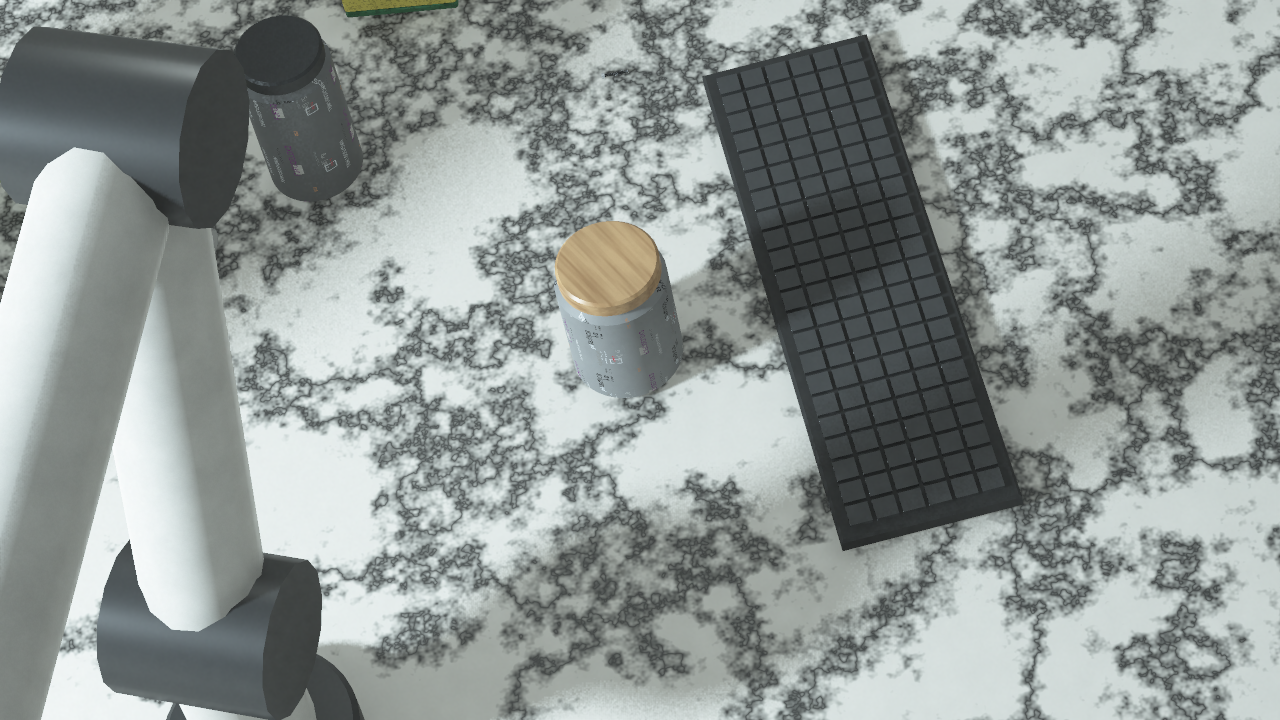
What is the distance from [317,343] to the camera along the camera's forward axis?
2.634m

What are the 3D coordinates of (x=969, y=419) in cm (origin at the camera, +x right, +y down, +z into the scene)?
(23.2, 4.2, 250.1)

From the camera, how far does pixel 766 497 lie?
2.508m

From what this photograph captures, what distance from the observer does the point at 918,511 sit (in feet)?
8.098

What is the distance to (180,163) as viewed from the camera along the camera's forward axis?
78.32 inches

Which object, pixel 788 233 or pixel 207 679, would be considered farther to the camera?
pixel 788 233

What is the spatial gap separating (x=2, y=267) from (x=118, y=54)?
0.734 meters

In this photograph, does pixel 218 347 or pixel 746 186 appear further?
pixel 746 186

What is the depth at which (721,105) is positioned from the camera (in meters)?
2.691

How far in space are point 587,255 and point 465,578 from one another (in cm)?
24.3

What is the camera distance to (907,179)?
262.9cm

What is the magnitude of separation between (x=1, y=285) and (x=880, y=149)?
67.6 centimetres

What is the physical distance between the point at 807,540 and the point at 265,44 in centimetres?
54.6

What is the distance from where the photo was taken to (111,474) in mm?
2593

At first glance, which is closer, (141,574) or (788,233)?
(141,574)

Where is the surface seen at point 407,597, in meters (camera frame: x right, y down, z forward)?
(-0.164, 0.167, 2.501)

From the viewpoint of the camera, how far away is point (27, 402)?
1.949 metres
